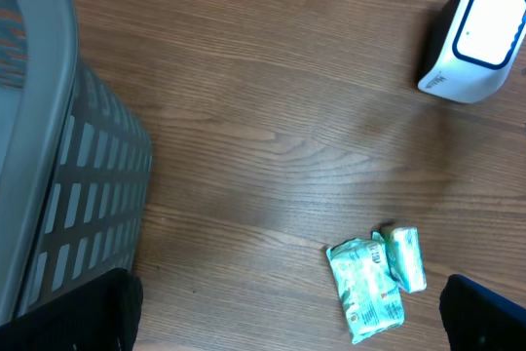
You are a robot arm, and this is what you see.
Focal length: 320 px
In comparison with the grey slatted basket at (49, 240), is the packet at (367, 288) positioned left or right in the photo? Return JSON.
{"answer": "right"}
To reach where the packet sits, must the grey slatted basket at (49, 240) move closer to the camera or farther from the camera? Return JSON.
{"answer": "farther"}
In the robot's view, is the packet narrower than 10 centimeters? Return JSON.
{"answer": true}
